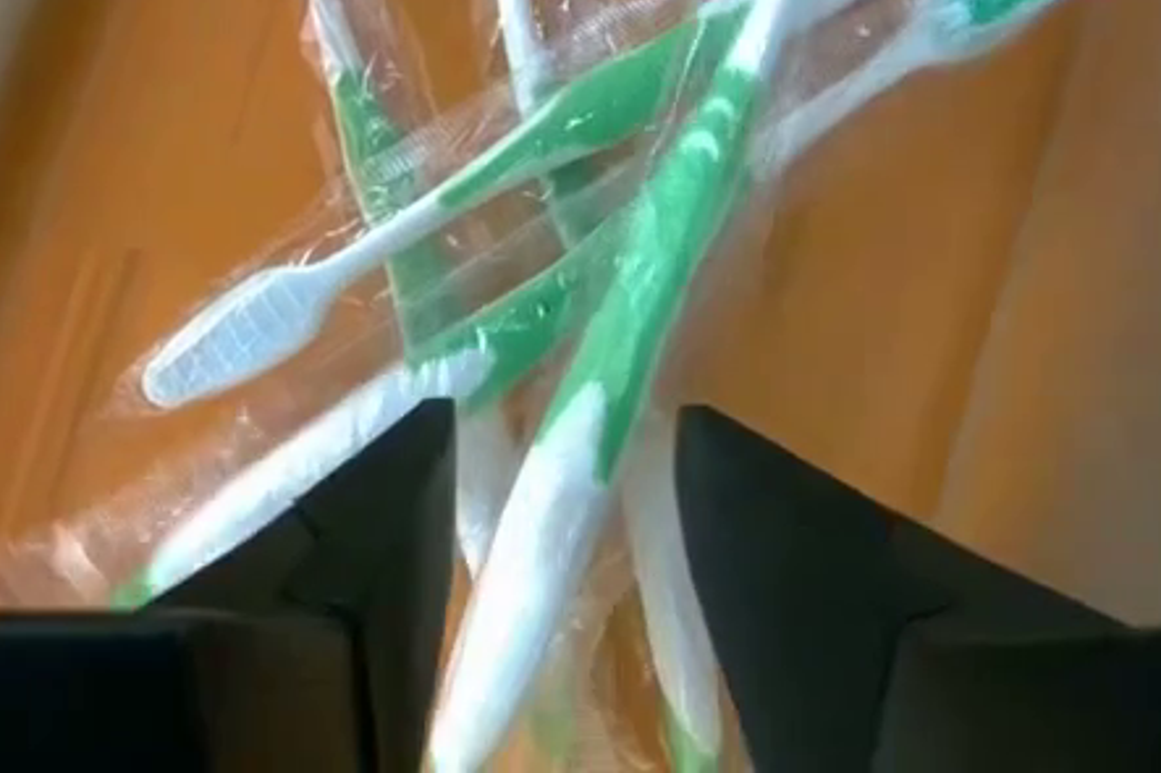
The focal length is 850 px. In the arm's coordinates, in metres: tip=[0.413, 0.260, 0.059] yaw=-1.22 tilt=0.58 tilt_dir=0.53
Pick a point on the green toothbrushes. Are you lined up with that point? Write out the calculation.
Green toothbrushes: pixel (672, 174)
Spot straight below the gripper: (571, 457)
Gap right in the picture: about 0.015 m
Gap up in the picture: about 0.039 m
Picture right, in the arm's axes = (cos(yaw), sin(yaw)) = (cos(-1.22), sin(-1.22)) = (0.344, -0.939)
Picture up, in the arm's axes = (-sin(yaw), cos(yaw)) = (0.939, 0.344)
Move = gap right * picture right + gap up * picture up = 0.015 * (0.344, -0.939) + 0.039 * (0.939, 0.344) = (0.042, -0.001) m
New position = tip + move = (0.413, 0.260) + (0.042, -0.001) = (0.455, 0.259) m
Length of the move = sqrt(0.042^2 + (-0.001)^2) = 0.042 m
Lined up (within 0.02 m)? 0.042 >= 0.02, so no
